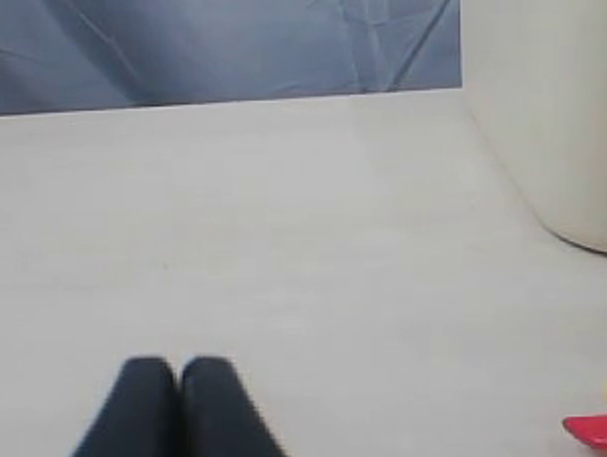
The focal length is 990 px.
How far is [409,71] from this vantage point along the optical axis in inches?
35.20

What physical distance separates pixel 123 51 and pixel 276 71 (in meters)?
0.149

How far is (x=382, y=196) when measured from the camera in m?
0.593

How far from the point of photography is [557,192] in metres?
0.531

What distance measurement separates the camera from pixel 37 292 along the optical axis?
51.3cm

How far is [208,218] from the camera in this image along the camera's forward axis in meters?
0.576

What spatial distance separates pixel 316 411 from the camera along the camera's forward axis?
1.427 ft

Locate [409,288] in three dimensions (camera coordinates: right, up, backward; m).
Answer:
(0.052, -0.030, -0.511)

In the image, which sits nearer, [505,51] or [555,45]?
[555,45]

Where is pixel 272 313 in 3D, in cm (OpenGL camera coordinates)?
(-1.6, -4.2, -49.6)

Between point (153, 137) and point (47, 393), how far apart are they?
263 mm

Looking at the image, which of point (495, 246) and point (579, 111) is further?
point (495, 246)

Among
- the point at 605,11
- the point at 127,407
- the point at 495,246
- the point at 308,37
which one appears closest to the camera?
the point at 127,407

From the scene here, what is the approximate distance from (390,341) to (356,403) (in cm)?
4.7

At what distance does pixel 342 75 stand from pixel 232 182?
31.6 cm

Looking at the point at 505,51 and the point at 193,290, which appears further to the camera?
the point at 505,51

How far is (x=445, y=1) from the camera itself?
0.852 m

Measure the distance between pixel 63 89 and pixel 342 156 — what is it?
1.434 ft

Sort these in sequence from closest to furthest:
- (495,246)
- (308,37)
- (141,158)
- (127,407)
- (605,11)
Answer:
(127,407)
(605,11)
(495,246)
(141,158)
(308,37)

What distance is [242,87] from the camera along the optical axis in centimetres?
92.1

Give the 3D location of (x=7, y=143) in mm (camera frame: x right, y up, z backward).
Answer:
(-207, 59, -673)

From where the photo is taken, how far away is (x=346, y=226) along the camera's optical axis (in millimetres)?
565

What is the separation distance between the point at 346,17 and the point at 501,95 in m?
0.311
